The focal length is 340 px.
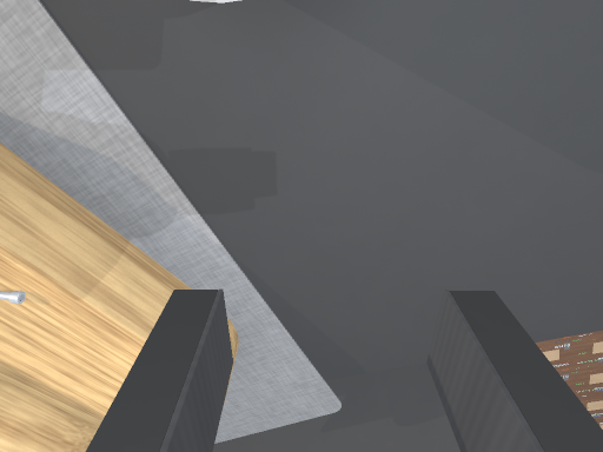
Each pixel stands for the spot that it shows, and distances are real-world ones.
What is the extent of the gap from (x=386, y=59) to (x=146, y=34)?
121 mm

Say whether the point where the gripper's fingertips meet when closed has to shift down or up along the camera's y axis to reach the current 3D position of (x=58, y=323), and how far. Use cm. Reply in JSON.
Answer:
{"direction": "down", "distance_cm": 5.4}

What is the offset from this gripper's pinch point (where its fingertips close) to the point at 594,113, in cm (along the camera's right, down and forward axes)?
(14.8, -8.4, 9.9)

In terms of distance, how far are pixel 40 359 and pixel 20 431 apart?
74 mm

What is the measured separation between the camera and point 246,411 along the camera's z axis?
32.6cm

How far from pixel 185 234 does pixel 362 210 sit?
11.8cm

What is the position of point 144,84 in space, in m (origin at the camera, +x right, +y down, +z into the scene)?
(-0.084, -0.076, 0.181)

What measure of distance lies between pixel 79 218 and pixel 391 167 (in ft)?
0.639

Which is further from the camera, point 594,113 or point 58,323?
point 58,323

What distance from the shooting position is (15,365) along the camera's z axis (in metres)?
0.301

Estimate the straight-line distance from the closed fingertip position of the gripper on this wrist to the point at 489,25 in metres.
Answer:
0.167

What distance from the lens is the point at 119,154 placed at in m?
0.200

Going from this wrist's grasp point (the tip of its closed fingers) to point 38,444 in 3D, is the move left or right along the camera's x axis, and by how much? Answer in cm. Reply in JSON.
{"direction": "left", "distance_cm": 24.8}

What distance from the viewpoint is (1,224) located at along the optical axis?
0.571 feet

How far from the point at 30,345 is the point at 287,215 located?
25.6 centimetres

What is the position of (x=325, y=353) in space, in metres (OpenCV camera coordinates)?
(0.020, 0.107, 0.282)

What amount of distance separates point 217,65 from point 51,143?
11.2 cm

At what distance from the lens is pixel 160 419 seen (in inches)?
1.91

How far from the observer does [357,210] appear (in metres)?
0.214

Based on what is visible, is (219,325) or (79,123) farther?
(79,123)

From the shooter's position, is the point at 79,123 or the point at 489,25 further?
the point at 79,123

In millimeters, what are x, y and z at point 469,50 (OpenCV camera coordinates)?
(83, -87, 167)

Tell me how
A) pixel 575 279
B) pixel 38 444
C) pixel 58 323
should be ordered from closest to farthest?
pixel 575 279 → pixel 58 323 → pixel 38 444

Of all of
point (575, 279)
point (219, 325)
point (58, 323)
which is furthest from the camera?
point (58, 323)

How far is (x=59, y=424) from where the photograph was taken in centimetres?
32.9

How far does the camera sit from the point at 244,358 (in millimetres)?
288

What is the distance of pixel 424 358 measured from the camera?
28.0 centimetres
